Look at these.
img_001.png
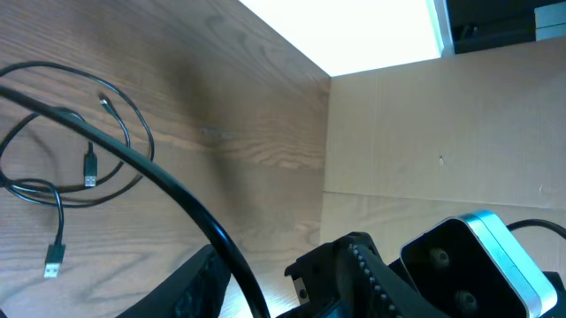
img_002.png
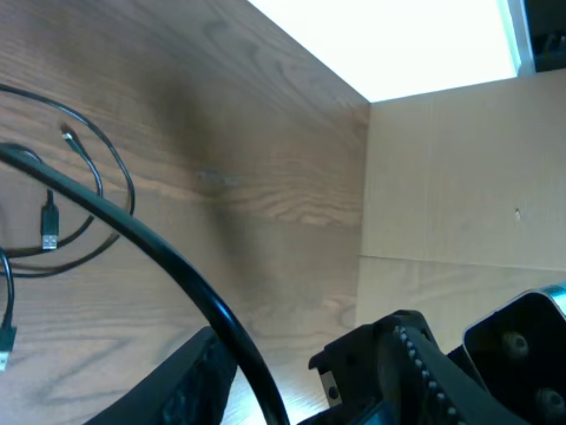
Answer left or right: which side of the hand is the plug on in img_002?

Left.

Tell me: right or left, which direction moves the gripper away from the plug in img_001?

Right.

